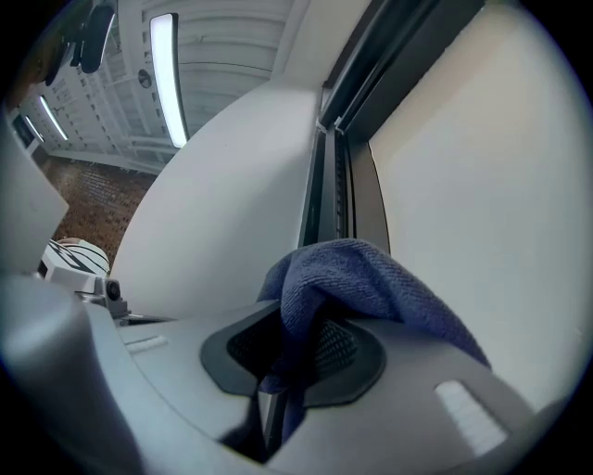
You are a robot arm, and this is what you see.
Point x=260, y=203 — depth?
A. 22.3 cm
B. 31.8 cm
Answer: A
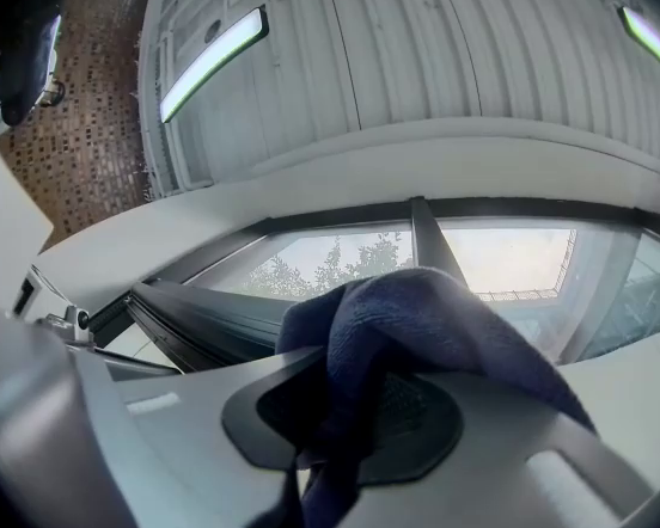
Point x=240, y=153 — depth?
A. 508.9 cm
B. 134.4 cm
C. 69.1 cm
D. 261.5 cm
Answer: B
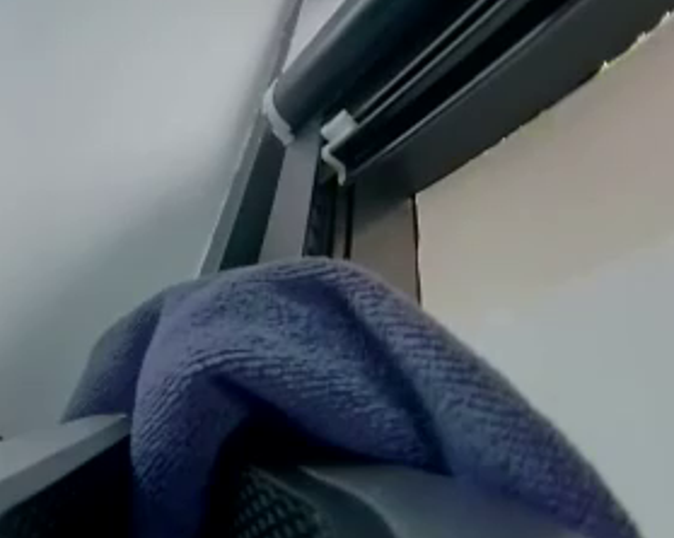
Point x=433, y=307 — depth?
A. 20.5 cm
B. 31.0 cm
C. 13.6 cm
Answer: A
